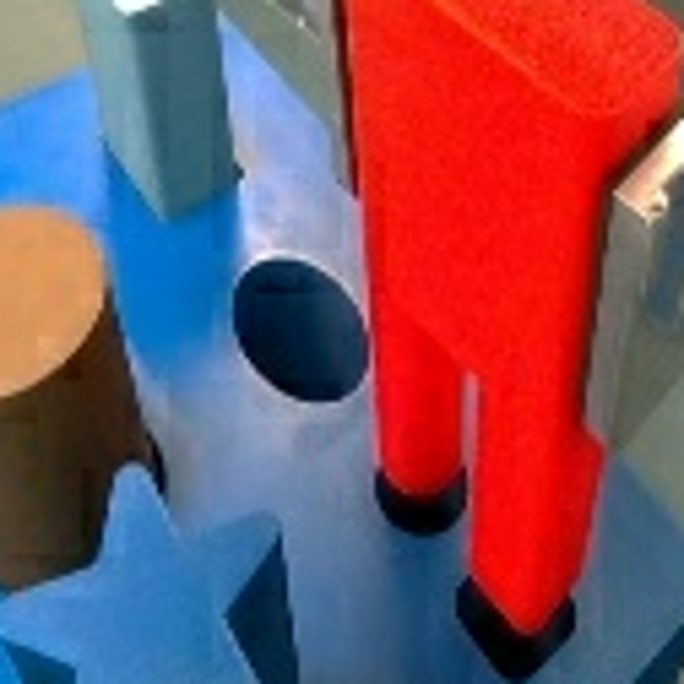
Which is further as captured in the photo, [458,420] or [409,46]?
[458,420]

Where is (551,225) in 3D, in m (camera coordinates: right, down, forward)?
(0.027, -0.011, 0.108)

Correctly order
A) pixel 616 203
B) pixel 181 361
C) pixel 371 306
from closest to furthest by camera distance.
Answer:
pixel 616 203, pixel 371 306, pixel 181 361

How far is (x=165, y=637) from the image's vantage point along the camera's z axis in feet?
0.424

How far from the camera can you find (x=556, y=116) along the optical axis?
10.0 centimetres

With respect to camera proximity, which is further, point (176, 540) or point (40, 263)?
point (40, 263)

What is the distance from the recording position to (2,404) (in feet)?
0.515

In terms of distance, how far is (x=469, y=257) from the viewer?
126mm

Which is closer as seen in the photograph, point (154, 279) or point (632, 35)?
point (632, 35)

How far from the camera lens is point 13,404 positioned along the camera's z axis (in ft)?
0.517

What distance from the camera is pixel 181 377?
0.737ft

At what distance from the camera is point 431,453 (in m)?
0.180

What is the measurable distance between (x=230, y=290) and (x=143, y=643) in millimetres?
120

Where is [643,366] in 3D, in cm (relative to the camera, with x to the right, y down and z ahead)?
(4.2, 0.2, 11.4)

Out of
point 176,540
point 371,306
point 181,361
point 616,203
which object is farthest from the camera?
point 181,361

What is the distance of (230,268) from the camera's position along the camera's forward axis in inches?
9.67

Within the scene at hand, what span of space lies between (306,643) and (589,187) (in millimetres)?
110

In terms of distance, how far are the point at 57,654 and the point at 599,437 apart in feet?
0.275

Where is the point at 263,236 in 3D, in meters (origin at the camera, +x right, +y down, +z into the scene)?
(-0.022, -0.023, 0.253)

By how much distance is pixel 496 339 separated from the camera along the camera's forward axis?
0.424 feet

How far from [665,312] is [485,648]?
0.304 ft

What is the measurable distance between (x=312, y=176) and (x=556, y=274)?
163 mm

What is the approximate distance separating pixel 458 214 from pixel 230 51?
7.75 inches
